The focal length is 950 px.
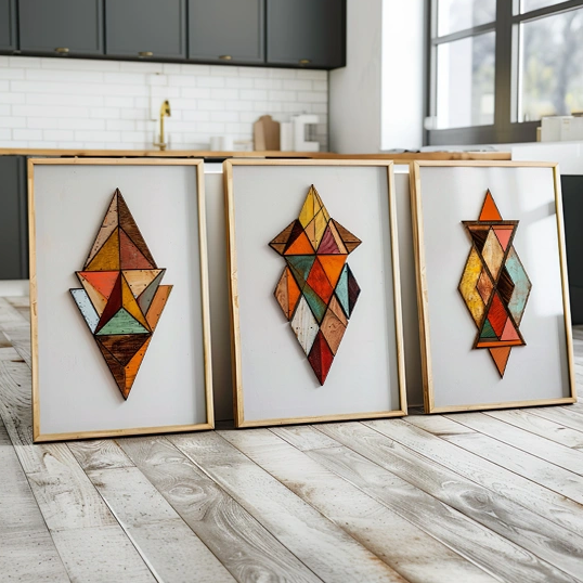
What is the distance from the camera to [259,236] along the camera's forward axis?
2750 mm

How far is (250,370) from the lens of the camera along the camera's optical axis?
108 inches

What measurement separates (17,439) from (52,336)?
0.30 m

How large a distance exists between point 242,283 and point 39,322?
57cm

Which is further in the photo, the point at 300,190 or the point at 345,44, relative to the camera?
the point at 345,44

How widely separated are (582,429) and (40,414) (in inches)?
59.8

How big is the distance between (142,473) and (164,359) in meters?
0.44

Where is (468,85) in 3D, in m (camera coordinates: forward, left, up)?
(6.07, -1.15, 1.33)

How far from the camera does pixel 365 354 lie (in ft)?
9.36

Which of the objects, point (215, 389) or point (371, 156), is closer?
point (215, 389)

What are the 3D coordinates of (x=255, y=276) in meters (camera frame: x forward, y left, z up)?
(2.75, 0.11, 0.04)

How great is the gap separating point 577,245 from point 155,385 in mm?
2645

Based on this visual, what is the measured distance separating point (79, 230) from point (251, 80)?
4.41 meters

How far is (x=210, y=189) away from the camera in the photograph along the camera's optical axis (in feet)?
9.18

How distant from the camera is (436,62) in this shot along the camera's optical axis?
6.35m

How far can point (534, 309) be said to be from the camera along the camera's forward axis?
3032 millimetres

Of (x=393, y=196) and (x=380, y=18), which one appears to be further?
(x=380, y=18)

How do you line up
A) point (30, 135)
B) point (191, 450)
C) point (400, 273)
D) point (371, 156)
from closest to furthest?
point (191, 450), point (400, 273), point (371, 156), point (30, 135)

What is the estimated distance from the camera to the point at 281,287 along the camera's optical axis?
2758mm

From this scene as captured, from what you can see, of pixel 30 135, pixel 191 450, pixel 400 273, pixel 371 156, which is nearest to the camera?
pixel 191 450

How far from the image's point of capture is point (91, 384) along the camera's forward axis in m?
2.61

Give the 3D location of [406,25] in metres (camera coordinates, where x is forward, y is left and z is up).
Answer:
(6.32, -0.78, 1.79)

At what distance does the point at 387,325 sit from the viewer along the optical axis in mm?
2878
